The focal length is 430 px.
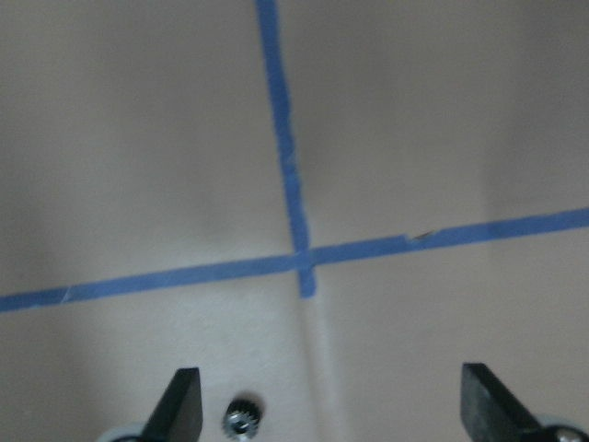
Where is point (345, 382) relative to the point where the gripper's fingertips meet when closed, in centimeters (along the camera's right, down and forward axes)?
(1.7, 3.6, 8.7)

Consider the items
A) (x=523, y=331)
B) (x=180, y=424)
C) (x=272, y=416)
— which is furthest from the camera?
(x=272, y=416)

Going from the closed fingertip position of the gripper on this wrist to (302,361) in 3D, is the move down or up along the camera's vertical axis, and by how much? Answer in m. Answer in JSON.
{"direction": "down", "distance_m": 0.023}

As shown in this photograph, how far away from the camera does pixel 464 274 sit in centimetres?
22.6

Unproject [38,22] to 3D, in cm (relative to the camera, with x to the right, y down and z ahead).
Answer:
(-12.8, -9.8, 21.0)

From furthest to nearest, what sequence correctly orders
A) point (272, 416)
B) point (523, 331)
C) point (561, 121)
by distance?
point (272, 416) > point (523, 331) > point (561, 121)

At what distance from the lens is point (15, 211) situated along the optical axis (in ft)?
0.776

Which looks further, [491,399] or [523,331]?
[523,331]

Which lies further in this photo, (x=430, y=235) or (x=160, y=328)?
(x=160, y=328)

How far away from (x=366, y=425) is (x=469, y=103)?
0.189 m

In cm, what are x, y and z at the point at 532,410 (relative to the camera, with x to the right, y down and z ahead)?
(13.5, 10.8, 24.3)

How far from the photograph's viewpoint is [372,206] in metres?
0.220

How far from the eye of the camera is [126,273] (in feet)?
0.789

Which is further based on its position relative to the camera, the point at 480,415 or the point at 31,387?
the point at 31,387

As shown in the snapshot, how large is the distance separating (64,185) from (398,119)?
17.9 centimetres

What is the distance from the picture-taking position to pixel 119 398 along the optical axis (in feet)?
0.860

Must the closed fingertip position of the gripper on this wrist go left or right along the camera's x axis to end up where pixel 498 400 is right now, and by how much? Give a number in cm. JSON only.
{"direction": "right", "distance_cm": 4.4}

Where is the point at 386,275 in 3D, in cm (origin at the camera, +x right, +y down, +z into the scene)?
(4.8, 2.9, 22.9)

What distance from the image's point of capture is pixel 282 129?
21.4 centimetres

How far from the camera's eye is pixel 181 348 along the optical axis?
250 millimetres

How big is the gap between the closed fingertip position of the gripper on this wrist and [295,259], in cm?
8.0

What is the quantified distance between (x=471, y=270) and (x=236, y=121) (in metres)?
0.144

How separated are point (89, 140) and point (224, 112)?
73 mm

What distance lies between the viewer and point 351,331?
0.239 meters

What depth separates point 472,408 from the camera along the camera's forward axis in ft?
0.445

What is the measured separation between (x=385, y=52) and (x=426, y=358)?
0.538ft

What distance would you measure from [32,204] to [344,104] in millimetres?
177
